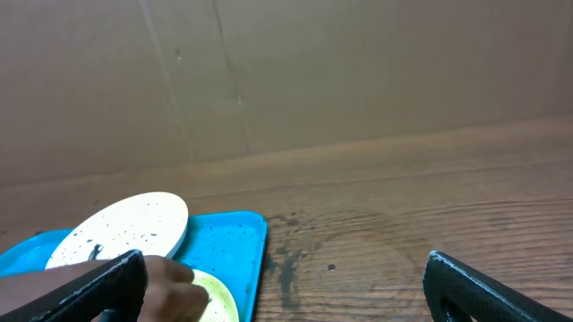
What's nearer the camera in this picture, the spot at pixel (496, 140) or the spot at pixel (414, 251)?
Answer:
The spot at pixel (414, 251).
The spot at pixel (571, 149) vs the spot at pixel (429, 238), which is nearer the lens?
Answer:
The spot at pixel (429, 238).
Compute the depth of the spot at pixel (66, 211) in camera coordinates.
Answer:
56.6cm.
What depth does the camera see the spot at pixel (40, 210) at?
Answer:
59.2cm.
